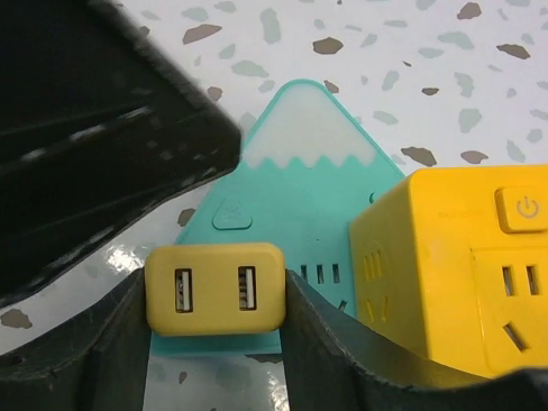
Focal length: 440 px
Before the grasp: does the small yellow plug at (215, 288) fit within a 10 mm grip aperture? Nope.
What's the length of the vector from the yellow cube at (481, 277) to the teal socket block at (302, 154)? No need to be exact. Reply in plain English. The segment joining the yellow cube at (481, 277) and the teal socket block at (302, 154) has a length of 9 cm.
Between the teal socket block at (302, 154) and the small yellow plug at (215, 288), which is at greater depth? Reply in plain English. Seen from the camera, of the teal socket block at (302, 154) and the small yellow plug at (215, 288) the further one is the teal socket block.
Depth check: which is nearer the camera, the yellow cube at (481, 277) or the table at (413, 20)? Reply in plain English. Looking at the yellow cube at (481, 277) and the table at (413, 20), the camera sits closer to the yellow cube.
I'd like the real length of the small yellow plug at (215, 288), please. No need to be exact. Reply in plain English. Measured along its longest side, the small yellow plug at (215, 288) is about 4 cm.
